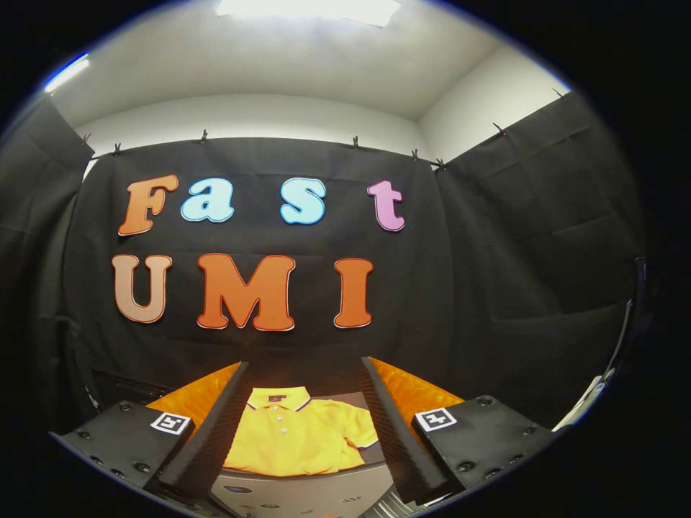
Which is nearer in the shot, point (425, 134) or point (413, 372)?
point (413, 372)

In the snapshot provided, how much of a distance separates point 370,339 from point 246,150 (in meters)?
1.13

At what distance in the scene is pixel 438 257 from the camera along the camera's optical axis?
1006mm

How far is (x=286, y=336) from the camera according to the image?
0.81 meters

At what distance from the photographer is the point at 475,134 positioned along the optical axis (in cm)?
116.8

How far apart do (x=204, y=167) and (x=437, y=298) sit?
126.5cm

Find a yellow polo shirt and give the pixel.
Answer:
(296, 437)

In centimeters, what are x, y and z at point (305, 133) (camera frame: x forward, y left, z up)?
(135.3, 23.3, 99.1)

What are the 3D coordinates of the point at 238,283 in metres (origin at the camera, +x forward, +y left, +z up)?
(0.797, 0.396, -0.104)

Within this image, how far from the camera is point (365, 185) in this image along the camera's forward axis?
101.5cm

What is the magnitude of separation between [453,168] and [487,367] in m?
1.03

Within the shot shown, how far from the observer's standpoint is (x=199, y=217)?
0.80 meters

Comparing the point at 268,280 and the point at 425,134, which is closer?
the point at 268,280

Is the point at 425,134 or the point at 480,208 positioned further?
the point at 425,134

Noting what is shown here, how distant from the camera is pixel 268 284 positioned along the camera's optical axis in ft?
2.72

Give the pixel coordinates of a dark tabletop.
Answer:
(344, 398)

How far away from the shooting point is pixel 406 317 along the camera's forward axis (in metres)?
0.95

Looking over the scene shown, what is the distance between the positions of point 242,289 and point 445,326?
0.90 m

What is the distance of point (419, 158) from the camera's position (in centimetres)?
110.0
